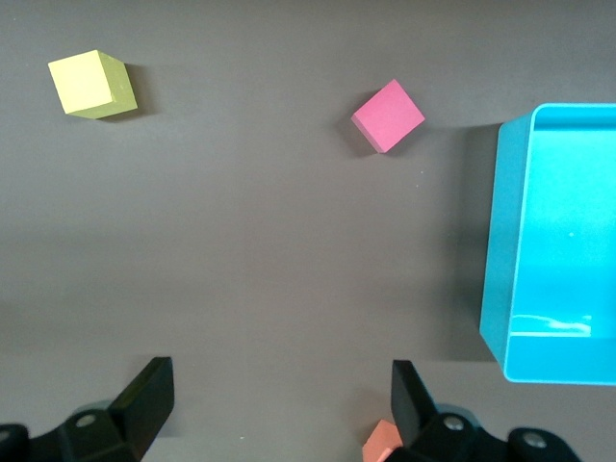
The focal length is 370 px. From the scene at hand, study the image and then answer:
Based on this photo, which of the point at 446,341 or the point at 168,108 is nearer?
the point at 168,108

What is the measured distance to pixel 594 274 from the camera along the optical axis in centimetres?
51.0

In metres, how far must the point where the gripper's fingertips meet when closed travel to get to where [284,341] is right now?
0.41

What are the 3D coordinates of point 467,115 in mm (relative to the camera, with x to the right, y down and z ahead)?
(203, -151, 481)

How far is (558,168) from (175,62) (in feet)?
1.71

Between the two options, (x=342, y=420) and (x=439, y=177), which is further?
(x=342, y=420)

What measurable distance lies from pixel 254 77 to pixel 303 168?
134 mm

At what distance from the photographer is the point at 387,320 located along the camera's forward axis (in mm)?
540

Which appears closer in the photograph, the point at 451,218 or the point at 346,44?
the point at 346,44

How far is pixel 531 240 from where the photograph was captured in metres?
0.51

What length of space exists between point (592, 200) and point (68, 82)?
2.217ft

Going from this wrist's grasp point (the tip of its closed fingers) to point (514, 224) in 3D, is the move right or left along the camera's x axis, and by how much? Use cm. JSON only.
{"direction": "right", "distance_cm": 24.6}

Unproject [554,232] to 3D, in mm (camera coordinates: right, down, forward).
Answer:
(332, 0, 502)

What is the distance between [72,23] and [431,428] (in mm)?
604

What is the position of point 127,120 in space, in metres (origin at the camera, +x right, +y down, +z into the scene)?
(-0.248, -0.151, 0.501)

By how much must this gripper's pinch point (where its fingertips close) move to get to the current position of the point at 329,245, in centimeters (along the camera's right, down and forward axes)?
(3.8, -4.1, 35.8)

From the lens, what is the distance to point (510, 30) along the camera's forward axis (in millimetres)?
459

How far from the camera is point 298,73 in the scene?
47.9 centimetres

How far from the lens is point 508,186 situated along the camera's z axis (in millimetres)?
446

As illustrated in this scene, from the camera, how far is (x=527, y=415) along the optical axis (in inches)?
22.05

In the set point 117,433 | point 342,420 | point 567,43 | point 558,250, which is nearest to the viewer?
point 117,433

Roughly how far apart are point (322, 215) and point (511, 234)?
0.23 m

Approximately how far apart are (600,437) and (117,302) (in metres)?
0.76

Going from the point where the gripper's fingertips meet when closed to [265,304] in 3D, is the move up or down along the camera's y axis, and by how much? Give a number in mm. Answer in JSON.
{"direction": "down", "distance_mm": 45}

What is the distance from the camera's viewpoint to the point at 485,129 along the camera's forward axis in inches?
19.01

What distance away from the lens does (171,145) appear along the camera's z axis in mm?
505

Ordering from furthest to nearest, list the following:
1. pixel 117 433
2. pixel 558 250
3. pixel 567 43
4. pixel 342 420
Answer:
pixel 342 420
pixel 558 250
pixel 567 43
pixel 117 433
